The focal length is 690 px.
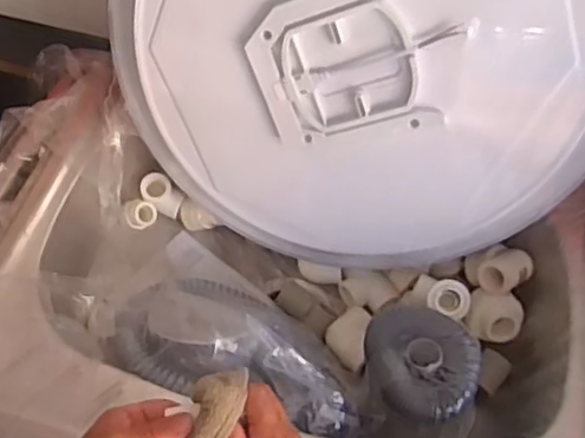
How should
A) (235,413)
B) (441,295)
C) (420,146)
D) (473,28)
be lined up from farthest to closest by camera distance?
(441,295) → (420,146) → (473,28) → (235,413)

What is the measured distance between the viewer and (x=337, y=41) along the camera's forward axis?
584 millimetres

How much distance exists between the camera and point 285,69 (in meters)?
0.602

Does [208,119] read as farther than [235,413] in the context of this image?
Yes

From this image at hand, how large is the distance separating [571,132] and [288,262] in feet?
1.056

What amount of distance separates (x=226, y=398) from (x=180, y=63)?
32.3 centimetres

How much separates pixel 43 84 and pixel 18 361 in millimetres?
343

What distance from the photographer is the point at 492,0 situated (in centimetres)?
54.9

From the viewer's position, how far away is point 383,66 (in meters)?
0.592

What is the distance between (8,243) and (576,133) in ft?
1.636

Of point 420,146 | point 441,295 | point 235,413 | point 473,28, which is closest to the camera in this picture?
point 235,413

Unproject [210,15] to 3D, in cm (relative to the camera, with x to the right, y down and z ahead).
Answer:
(-7.2, -17.6, 59.9)

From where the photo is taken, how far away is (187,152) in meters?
0.682

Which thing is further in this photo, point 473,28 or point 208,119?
point 208,119

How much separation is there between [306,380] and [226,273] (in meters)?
0.189

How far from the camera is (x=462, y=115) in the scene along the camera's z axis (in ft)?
1.974

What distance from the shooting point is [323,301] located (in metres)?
0.764

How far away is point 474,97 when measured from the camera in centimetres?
59.1

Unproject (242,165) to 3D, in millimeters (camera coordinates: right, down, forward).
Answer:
(-50, -52, 675)

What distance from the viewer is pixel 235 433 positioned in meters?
0.446

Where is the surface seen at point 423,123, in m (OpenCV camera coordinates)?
(0.110, -0.081, 0.609)

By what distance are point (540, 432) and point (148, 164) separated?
0.464 metres
